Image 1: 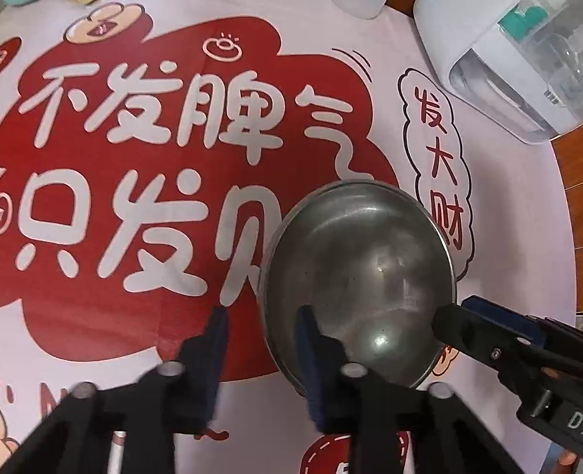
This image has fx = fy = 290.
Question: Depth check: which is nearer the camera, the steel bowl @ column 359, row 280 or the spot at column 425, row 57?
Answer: the steel bowl @ column 359, row 280

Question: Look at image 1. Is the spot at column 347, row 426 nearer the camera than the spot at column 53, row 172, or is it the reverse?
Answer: the spot at column 347, row 426

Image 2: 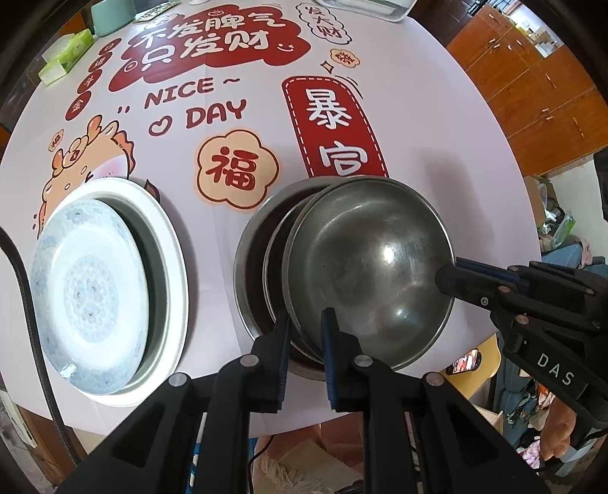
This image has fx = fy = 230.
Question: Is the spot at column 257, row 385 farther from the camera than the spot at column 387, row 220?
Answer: no

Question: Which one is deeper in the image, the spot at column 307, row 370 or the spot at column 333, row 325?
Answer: the spot at column 307, row 370

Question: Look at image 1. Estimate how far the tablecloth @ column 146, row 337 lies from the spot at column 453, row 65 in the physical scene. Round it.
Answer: 36 centimetres

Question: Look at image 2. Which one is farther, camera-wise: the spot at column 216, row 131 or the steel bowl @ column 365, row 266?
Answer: the spot at column 216, row 131

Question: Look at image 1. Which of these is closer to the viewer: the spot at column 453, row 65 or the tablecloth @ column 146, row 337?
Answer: the tablecloth @ column 146, row 337

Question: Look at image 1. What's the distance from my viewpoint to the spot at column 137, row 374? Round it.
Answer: 14 centimetres

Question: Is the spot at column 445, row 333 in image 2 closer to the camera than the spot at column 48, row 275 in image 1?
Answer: no

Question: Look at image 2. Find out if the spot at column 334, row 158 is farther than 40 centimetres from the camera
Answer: no

